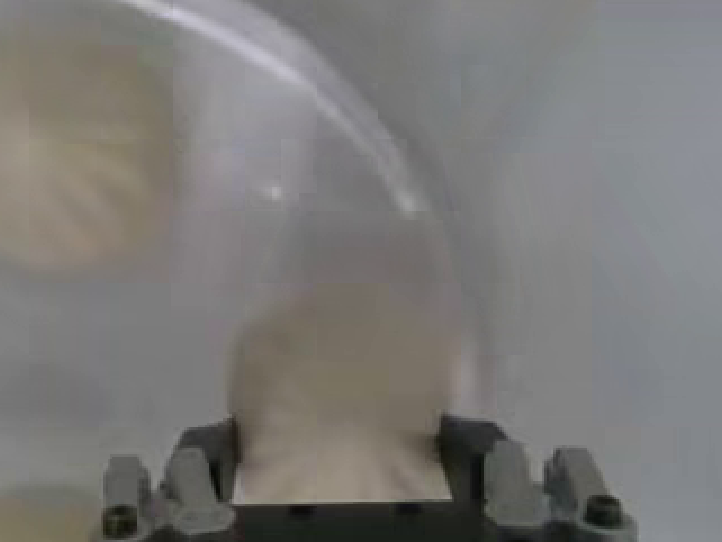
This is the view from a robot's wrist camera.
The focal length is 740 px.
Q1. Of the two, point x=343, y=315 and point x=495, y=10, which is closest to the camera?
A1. point x=343, y=315

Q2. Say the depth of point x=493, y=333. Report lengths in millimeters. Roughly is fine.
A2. approx. 315 mm

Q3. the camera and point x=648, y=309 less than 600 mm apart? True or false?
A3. true

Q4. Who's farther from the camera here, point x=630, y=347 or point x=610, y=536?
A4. point x=630, y=347

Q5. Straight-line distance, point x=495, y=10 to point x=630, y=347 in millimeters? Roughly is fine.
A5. approx. 157 mm

